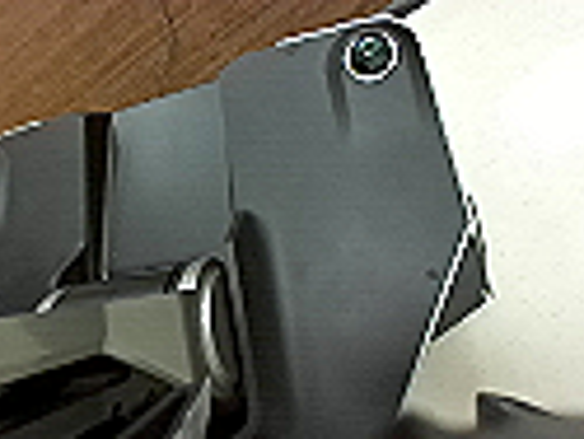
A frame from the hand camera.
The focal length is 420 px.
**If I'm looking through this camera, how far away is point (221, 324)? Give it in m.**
0.352

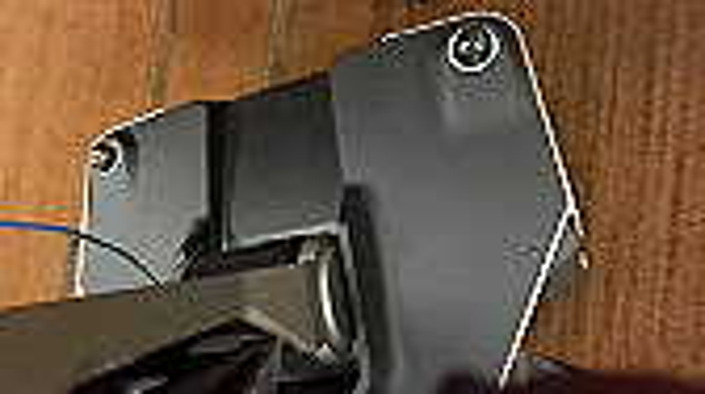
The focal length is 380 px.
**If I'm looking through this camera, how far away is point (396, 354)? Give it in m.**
0.371

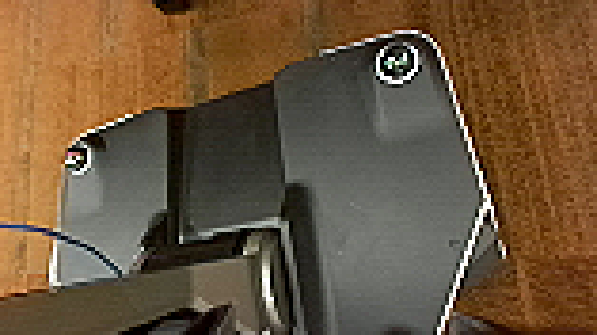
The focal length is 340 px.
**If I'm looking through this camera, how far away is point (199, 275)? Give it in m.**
0.274

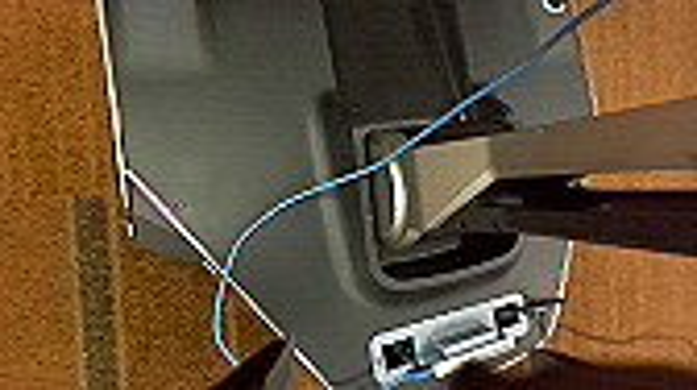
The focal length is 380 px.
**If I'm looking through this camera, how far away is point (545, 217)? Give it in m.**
0.260

